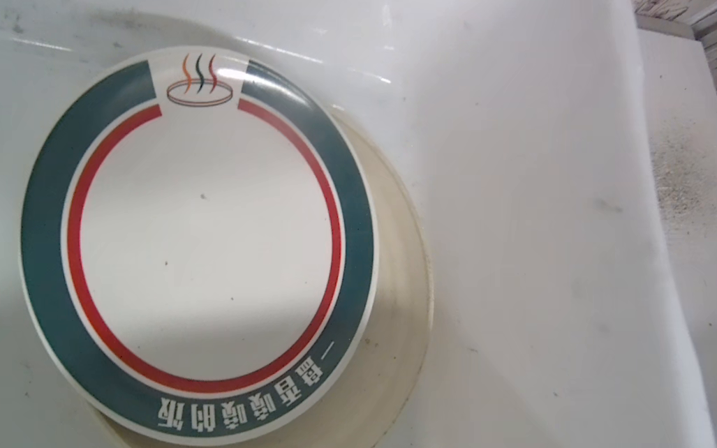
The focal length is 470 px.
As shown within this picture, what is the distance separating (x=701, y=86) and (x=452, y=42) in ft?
1.402

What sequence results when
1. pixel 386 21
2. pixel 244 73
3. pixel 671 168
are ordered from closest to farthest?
1. pixel 244 73
2. pixel 386 21
3. pixel 671 168

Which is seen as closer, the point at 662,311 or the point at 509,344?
the point at 662,311

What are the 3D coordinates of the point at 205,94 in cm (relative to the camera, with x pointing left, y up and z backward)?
(7.9, 6.2, -23.6)

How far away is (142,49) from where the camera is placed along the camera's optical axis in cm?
25.6

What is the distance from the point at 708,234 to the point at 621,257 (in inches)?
14.98

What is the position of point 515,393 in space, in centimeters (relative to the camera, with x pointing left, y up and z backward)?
(-7.8, -8.1, -24.5)

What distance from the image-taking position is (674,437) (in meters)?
0.186

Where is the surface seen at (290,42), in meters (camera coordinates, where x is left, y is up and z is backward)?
(0.044, 0.107, -0.294)

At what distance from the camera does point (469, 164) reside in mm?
284

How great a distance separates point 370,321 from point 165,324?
11.3 cm

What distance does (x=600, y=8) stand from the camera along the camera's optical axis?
0.227m

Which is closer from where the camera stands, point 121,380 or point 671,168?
point 121,380

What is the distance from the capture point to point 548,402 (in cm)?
23.0

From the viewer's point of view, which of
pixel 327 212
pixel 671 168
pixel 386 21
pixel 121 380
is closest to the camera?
pixel 121 380

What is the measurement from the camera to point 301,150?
26.2 centimetres

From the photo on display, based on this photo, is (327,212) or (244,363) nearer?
(244,363)

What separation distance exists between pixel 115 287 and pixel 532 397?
204 millimetres

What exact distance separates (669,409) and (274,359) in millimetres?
170

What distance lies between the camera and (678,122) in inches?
20.67

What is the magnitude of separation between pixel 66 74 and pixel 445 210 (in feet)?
0.740

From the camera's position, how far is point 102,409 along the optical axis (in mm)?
184

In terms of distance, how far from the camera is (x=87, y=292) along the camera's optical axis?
0.193 metres
